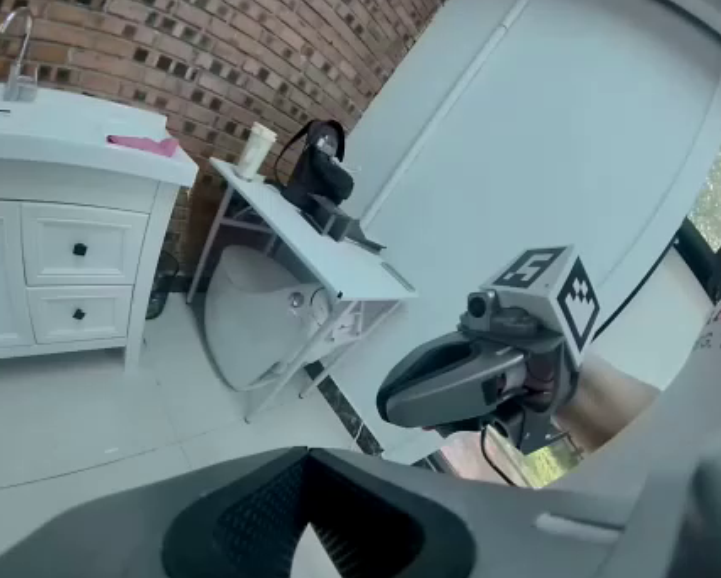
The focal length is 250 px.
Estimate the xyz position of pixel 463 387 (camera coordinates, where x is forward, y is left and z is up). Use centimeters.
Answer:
(14.7, -6.4, -5.8)

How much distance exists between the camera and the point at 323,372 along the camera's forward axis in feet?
4.00

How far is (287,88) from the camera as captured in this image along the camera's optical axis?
3.461ft

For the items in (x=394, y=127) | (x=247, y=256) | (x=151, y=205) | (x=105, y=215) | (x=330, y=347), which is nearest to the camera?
(x=105, y=215)

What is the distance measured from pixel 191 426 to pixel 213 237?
0.84 metres

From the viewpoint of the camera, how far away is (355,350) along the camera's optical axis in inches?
53.00

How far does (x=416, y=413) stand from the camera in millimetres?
149

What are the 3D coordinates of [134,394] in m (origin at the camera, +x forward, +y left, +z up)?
(0.631, 0.796, -0.368)

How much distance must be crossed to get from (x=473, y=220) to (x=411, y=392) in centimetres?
124.2

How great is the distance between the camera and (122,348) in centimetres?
70.5

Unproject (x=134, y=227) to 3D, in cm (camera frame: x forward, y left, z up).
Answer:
(47.7, 55.0, 17.5)

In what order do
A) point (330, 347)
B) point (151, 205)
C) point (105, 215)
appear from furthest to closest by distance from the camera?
point (330, 347) → point (151, 205) → point (105, 215)

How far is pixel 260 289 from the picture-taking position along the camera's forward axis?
974 millimetres

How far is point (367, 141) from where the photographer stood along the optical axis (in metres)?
1.48

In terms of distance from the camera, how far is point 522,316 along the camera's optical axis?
0.18 metres

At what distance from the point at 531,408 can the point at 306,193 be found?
99.2cm

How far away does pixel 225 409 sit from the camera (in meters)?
0.87

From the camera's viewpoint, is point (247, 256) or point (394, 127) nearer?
point (247, 256)

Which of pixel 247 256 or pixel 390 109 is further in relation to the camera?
pixel 390 109

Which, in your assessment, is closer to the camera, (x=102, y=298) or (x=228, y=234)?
(x=102, y=298)

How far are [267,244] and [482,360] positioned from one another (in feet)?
4.76

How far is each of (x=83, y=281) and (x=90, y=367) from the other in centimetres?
41.6

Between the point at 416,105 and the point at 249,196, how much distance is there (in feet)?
3.97
